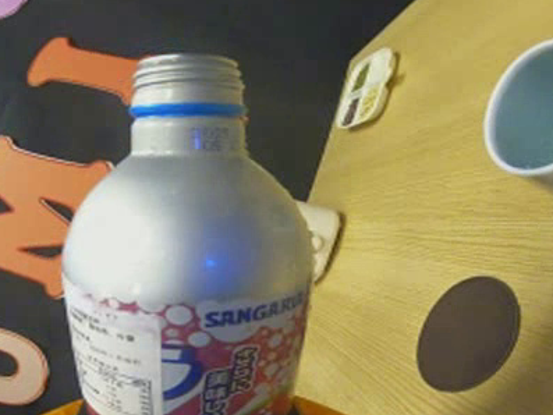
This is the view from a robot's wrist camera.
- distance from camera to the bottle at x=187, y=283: 8.8 centimetres
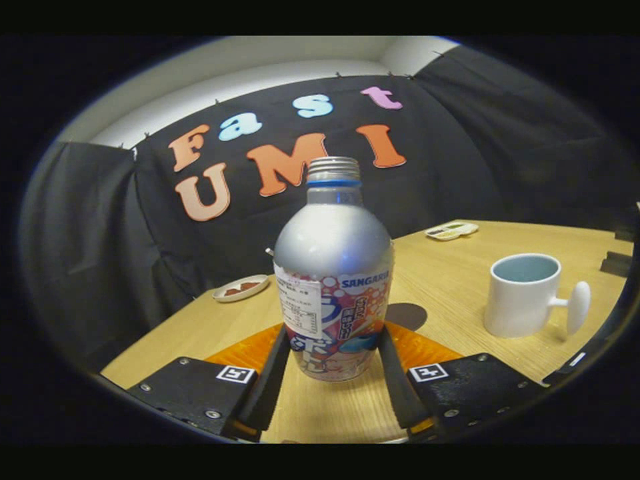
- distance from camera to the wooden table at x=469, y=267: 31.5 centimetres
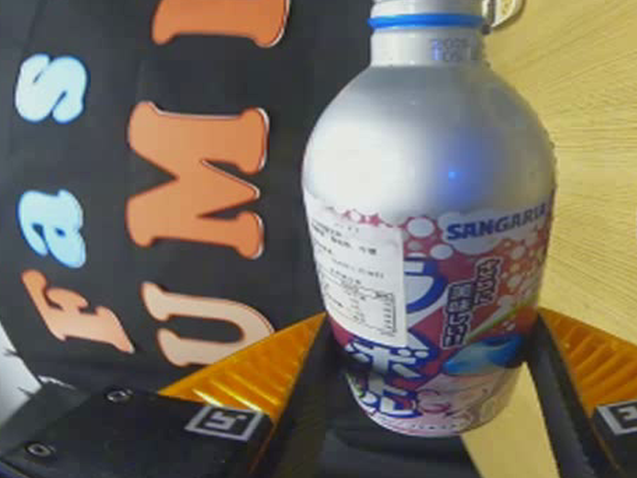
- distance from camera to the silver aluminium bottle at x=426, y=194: 8.7 centimetres
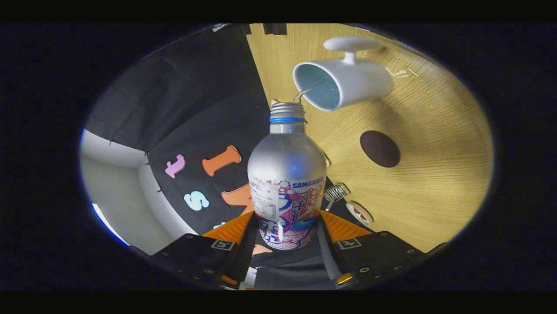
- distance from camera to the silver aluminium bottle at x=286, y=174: 9.1 centimetres
